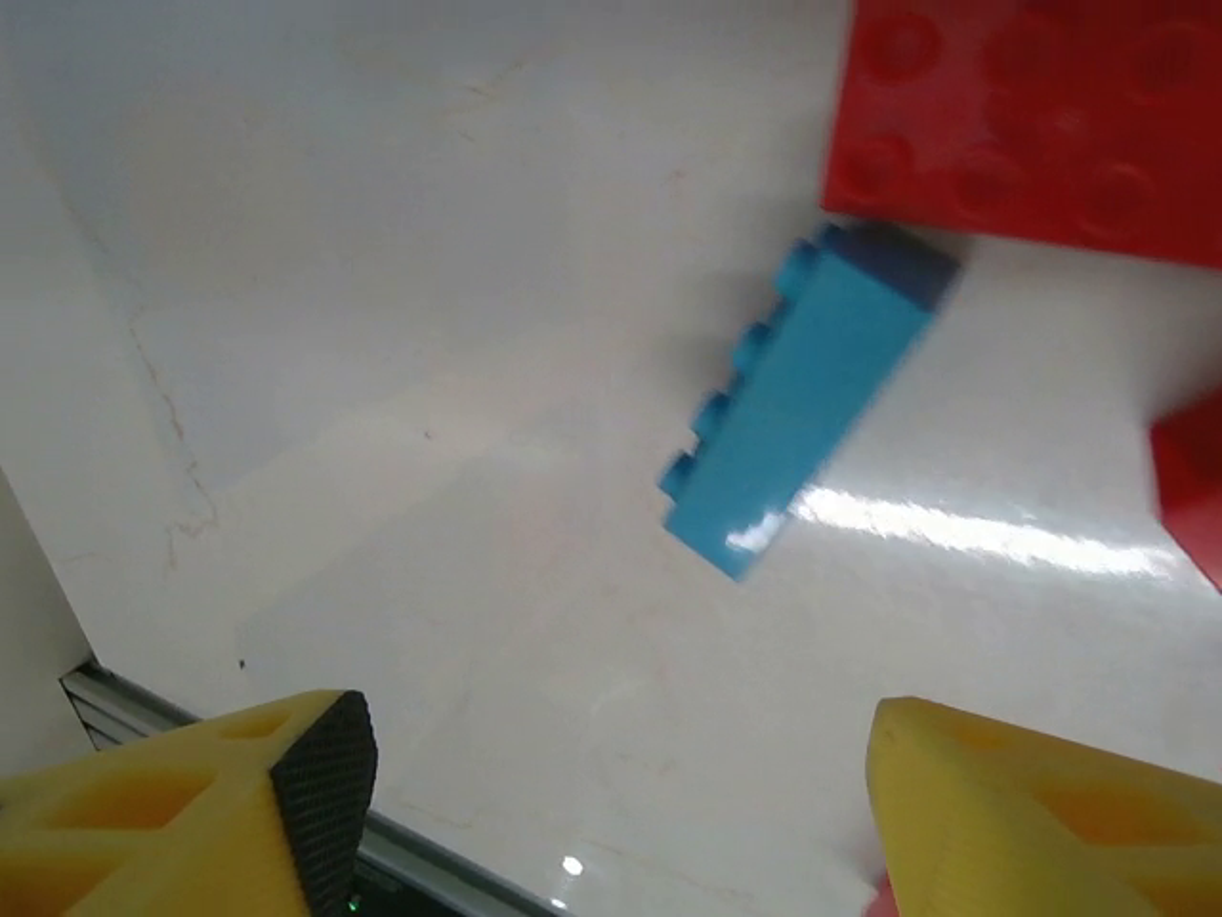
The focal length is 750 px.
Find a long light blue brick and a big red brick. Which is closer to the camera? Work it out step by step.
Long light blue brick: at (802, 402), depth ≈ 12.4 cm
Big red brick: at (1032, 115), depth ≈ 10.0 cm
Comparison: 10.0 < 12.4
Answer: big red brick
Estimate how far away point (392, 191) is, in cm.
18.9
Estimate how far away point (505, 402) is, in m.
0.200
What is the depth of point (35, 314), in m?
0.316
